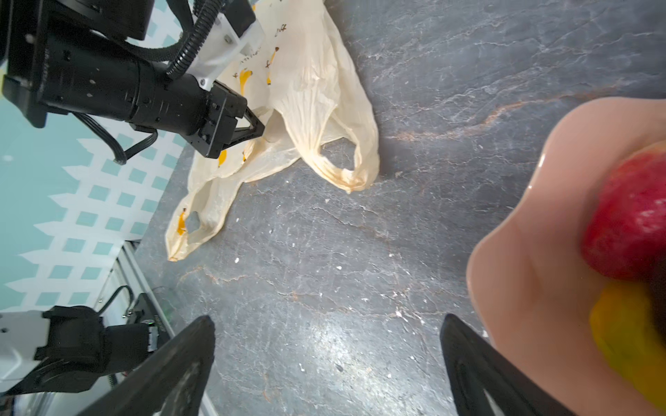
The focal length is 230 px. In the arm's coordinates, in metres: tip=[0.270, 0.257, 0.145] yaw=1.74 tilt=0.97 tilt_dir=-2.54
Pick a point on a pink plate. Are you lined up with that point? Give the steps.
Pink plate: at (522, 270)
Where the gripper would land if it went straight down: (409, 318)
Error right in the image ≈ 0.080 m
Error up in the image ≈ 0.030 m
Image right, in the arm's axes = (cos(yaw), sin(yaw)) = (cos(1.74), sin(1.74)) = (-0.168, 0.986)
Image up, in the arm's axes = (-sin(yaw), cos(yaw)) = (-0.986, -0.168)
Move = error right × image right + error up × image up = 0.080 × (-0.168, 0.986) + 0.030 × (-0.986, -0.168) = (-0.043, 0.074) m
Target = tip + move = (0.270, 0.257) + (-0.043, 0.074) = (0.227, 0.331) m
Length of the move = √((-0.043)² + 0.074²) = 0.086 m
Lined up (within 0.02 m)? 0.086 ≥ 0.02, so no
